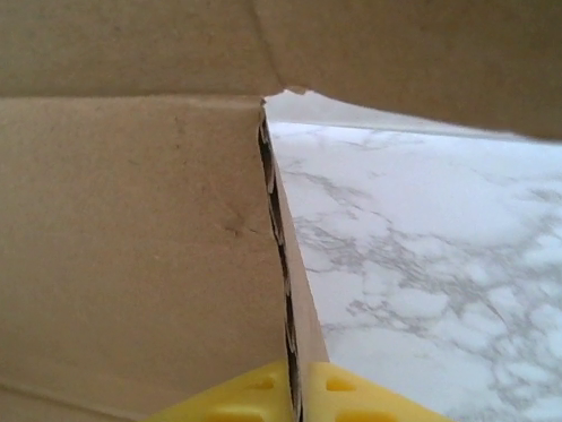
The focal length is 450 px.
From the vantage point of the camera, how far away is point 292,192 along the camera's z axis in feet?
1.257

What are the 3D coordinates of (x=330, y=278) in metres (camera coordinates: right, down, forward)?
(0.036, 0.049, 0.318)

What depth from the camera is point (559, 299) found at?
28.3cm

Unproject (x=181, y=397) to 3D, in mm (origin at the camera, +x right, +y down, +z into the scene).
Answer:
(-48, 90, 213)

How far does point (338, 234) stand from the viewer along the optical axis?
0.344 metres

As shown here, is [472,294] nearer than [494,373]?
No

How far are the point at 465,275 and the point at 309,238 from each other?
0.383 feet

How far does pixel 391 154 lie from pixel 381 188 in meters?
0.046

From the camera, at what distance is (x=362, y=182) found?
38.1 cm

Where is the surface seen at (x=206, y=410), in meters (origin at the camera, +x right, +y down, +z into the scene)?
(-0.012, 0.032, 0.070)

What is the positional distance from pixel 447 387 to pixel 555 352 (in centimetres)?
7.1

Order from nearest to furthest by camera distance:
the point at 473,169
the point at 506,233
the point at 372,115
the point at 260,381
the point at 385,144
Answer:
the point at 260,381 < the point at 506,233 < the point at 473,169 < the point at 385,144 < the point at 372,115

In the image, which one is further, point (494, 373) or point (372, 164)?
point (372, 164)

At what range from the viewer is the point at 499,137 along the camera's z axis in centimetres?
40.1

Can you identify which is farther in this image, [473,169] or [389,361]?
[473,169]

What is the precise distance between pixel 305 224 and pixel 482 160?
0.168m

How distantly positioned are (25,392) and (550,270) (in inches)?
13.69

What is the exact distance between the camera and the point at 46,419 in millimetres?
258

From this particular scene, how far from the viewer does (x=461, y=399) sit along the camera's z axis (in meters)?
0.249

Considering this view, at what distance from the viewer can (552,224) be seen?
1.069ft

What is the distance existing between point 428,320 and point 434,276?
0.118 ft

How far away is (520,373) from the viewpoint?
0.834 feet

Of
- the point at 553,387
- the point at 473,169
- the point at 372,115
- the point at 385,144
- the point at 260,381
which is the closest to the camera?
the point at 260,381
